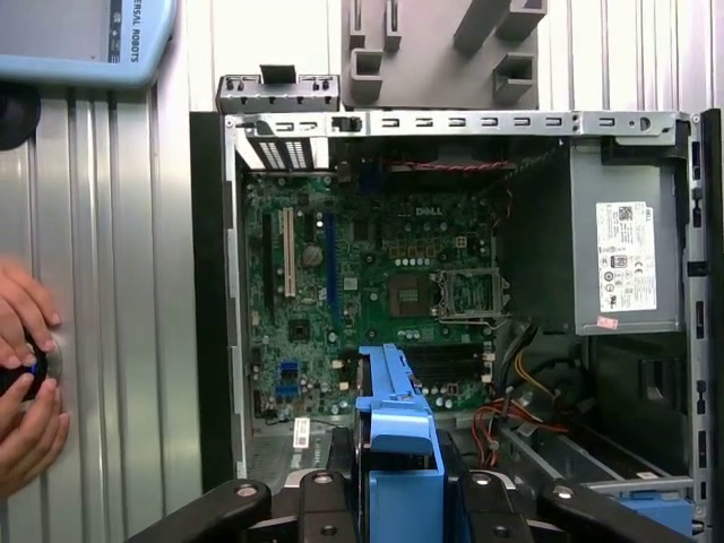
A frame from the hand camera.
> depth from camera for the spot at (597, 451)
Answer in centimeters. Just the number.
38
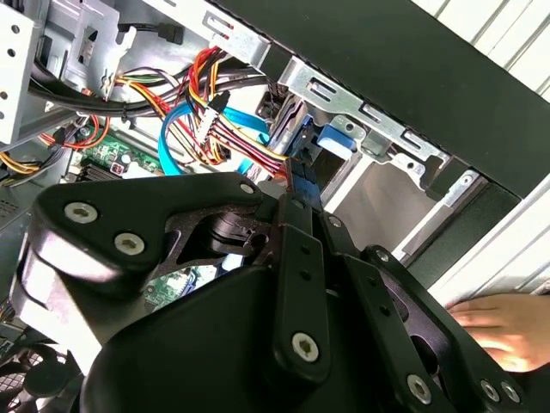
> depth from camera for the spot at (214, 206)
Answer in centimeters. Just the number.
10
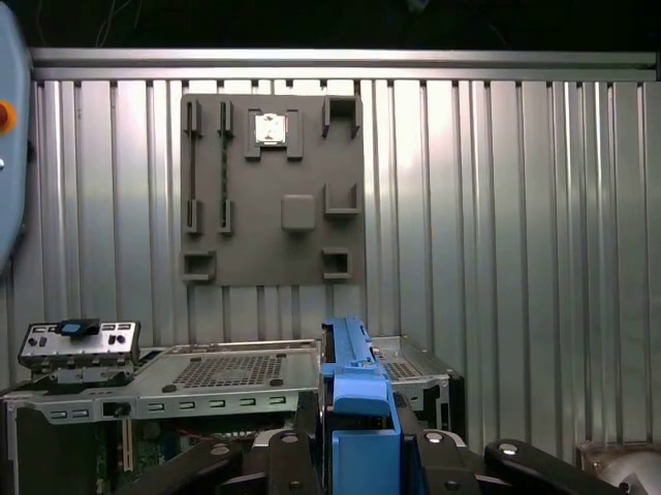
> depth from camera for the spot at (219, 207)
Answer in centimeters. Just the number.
46
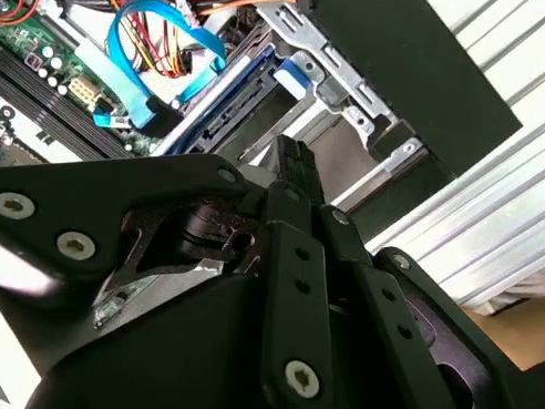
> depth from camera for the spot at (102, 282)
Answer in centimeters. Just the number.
7
